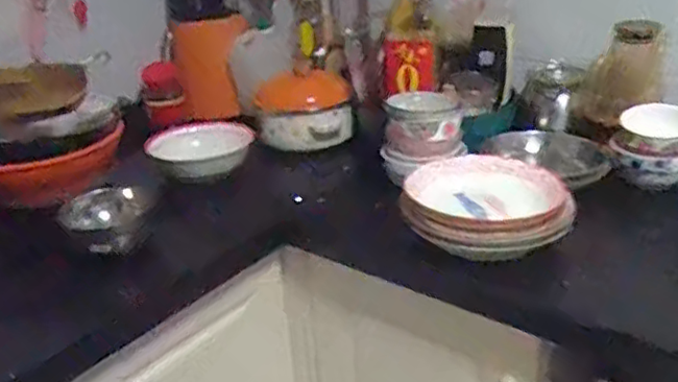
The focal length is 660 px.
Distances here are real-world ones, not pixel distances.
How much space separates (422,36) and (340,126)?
248 millimetres

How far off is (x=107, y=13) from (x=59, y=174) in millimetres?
336

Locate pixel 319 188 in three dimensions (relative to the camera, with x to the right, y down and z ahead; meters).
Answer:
(-0.034, -0.005, 1.176)

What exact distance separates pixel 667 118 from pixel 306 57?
0.625 meters

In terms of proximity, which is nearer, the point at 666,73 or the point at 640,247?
the point at 640,247

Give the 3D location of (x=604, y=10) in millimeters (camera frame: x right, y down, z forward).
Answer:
(415, -282, 1033)

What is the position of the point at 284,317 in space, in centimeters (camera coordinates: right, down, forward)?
(-8.7, 20.2, 105.0)

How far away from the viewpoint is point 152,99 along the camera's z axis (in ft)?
4.042

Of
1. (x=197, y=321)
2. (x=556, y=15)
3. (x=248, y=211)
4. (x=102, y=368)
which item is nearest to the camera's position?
(x=102, y=368)

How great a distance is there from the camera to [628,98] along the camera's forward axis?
3.321 ft

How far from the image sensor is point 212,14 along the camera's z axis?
4.176ft

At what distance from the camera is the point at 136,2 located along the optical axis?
1.170 metres

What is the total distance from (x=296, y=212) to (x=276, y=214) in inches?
1.38

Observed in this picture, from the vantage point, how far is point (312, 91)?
3.790 ft

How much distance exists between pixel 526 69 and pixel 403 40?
0.224m

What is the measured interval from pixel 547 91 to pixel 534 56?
59 millimetres

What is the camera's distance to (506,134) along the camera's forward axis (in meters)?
1.063

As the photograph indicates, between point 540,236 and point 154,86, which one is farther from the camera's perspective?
point 154,86

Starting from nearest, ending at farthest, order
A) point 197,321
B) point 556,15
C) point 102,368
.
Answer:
point 102,368 → point 197,321 → point 556,15

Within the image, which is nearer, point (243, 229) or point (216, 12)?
point (243, 229)

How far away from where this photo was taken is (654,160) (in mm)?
923

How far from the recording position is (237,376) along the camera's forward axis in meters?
1.024

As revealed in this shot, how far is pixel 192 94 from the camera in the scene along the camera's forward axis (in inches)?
51.76
